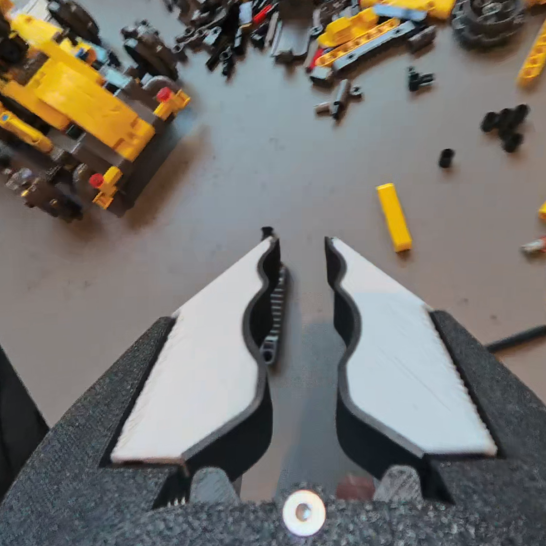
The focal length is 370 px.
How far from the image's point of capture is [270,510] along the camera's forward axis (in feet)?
0.172

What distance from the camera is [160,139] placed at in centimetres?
25.8

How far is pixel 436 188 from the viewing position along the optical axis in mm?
196

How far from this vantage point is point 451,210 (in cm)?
19.0

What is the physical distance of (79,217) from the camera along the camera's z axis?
0.255 meters

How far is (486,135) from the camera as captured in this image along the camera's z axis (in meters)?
0.196

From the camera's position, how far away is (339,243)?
0.129 metres

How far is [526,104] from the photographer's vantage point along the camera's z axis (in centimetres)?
19.4

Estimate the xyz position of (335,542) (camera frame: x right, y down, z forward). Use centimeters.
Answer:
(0.9, 3.6, 4.8)

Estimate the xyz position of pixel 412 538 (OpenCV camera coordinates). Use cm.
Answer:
(1.9, 3.6, 4.7)

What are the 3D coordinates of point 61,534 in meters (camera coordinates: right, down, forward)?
(-0.030, 0.038, 0.055)

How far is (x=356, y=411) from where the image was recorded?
0.226 feet
